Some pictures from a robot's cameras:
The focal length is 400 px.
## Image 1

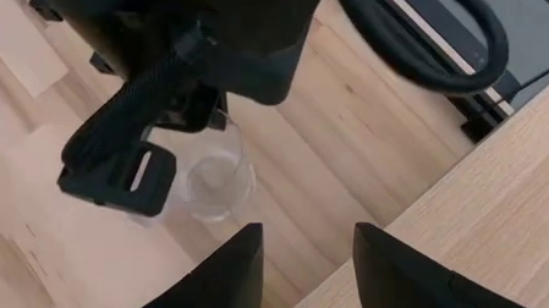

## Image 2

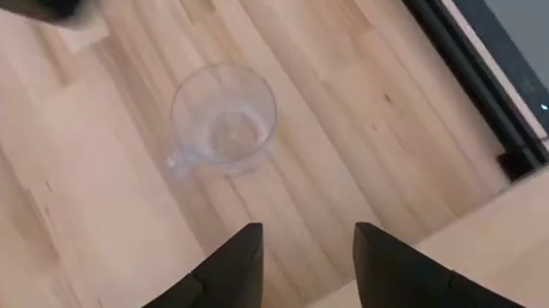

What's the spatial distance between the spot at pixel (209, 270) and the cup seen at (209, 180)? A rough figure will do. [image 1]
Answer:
~28 cm
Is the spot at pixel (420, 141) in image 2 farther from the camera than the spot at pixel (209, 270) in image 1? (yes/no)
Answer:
yes
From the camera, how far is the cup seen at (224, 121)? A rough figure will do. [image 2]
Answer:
~36 cm
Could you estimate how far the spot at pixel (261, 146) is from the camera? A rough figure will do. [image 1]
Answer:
~36 cm
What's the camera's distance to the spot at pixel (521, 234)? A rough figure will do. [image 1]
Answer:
~20 cm
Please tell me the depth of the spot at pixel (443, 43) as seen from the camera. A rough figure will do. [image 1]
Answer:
~39 cm
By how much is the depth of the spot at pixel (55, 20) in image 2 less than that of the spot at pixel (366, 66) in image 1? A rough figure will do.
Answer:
27 cm
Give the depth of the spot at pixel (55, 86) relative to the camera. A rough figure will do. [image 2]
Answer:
~37 cm
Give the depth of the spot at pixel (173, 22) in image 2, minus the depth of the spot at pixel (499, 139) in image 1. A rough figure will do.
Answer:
16 cm
